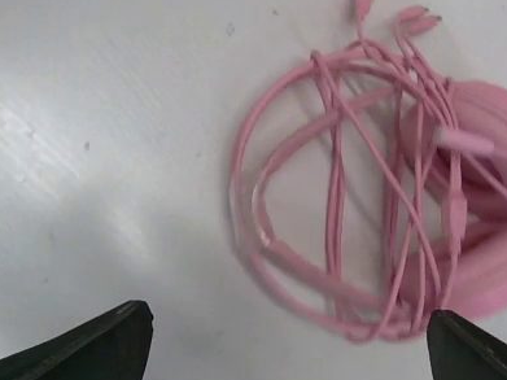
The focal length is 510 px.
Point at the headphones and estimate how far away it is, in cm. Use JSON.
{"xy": [476, 147], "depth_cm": 29.1}
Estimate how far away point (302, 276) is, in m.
0.356
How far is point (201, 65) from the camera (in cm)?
31.8
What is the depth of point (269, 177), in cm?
33.8
